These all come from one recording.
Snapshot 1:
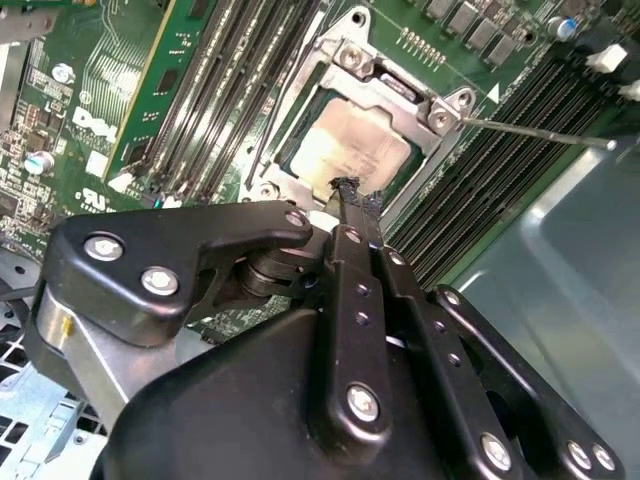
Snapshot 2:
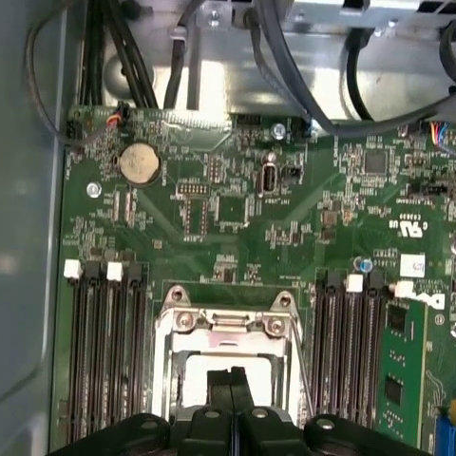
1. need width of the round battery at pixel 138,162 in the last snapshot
20 mm.
